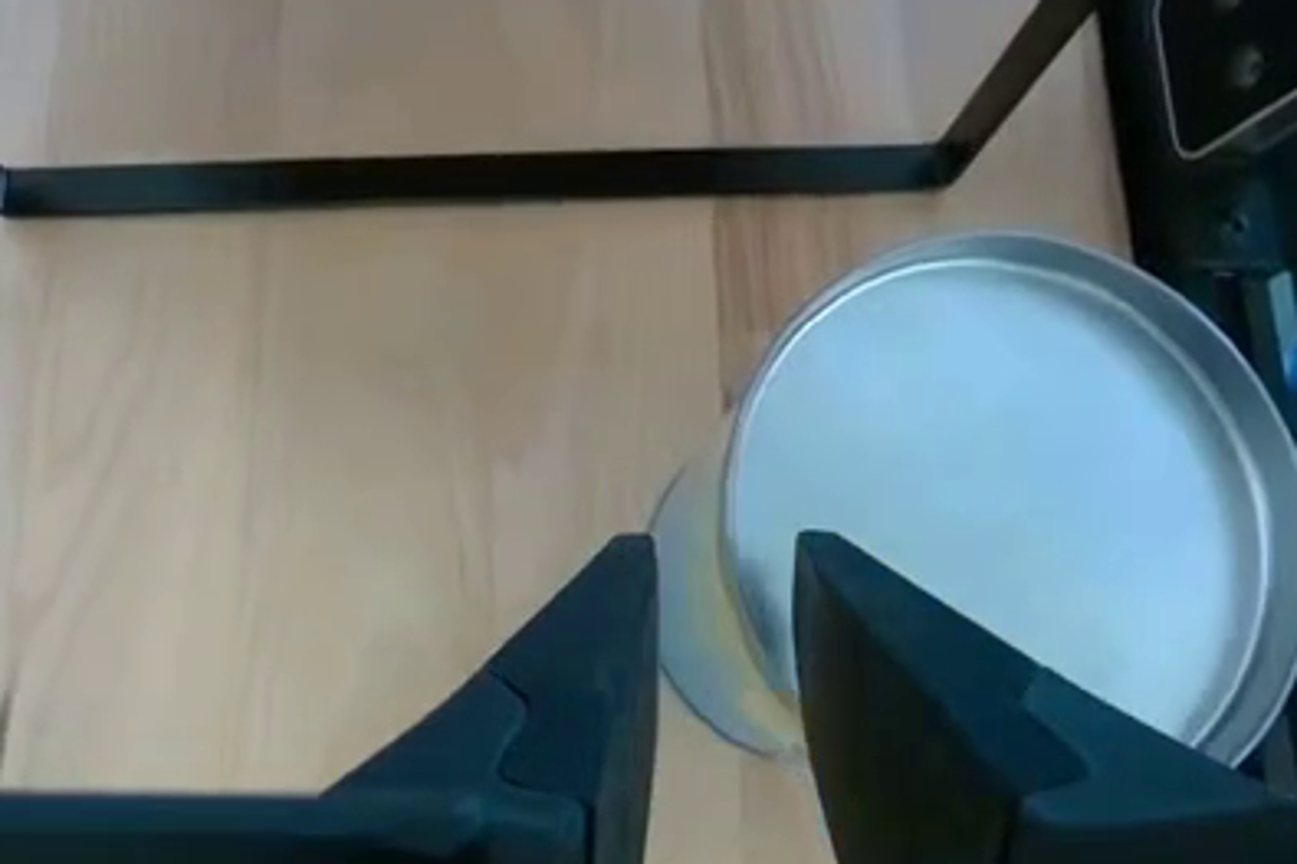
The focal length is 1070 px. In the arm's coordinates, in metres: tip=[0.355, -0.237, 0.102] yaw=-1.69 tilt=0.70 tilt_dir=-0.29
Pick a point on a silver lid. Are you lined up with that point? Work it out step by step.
Silver lid: pixel (1003, 500)
Going straight down, the gripper lands at: (707, 590)
Offset right in the picture ≈ 0.036 m
Offset up in the picture ≈ 0.011 m
Picture right, in the arm's axes = (cos(yaw), sin(yaw)) = (cos(-1.69), sin(-1.69)) = (-0.119, -0.993)
Picture up, in the arm's axes = (-sin(yaw), cos(yaw)) = (0.993, -0.119)
Move = offset right × picture right + offset up × picture up = 0.036 × (-0.119, -0.993) + 0.011 × (0.993, -0.119) = (0.007, -0.037) m
Target = tip + move = (0.355, -0.237) + (0.007, -0.037) = (0.362, -0.274) m
Length of the move = √(0.007² + (-0.037)²) = 0.038 m
Lined up (within 0.02 m)? 0.038 ≥ 0.02, so no
